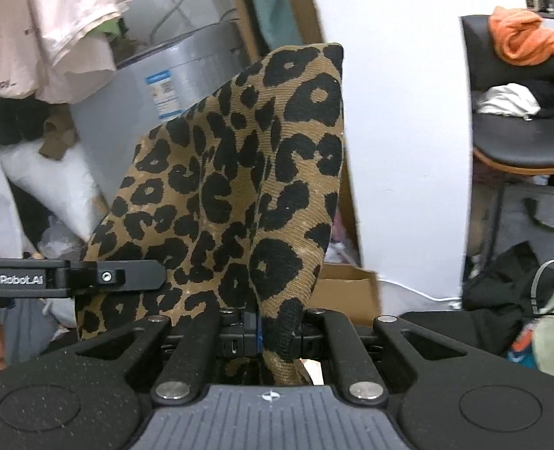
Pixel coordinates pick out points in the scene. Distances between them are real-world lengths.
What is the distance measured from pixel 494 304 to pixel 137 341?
0.831 m

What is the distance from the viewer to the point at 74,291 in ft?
0.498

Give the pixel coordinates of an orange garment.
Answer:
(537, 41)

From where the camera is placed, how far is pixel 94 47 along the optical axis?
54.8 cm

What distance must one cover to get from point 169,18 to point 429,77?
0.984 meters

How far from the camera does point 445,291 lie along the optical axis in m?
0.712

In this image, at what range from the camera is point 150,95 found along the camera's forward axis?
27.49 inches

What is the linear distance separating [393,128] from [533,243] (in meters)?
0.574

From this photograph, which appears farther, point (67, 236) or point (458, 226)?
point (67, 236)

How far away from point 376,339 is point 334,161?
0.184 ft

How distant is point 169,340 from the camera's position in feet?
0.272

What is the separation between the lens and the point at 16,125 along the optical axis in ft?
2.556

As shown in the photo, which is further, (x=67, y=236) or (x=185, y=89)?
(x=67, y=236)

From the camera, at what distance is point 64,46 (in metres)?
0.430

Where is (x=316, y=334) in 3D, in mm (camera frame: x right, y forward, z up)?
(12, 92, -32)

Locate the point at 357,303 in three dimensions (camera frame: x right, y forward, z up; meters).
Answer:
(0.195, 0.766, -0.192)

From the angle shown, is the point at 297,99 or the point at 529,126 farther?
the point at 529,126

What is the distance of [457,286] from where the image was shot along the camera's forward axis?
69.8cm
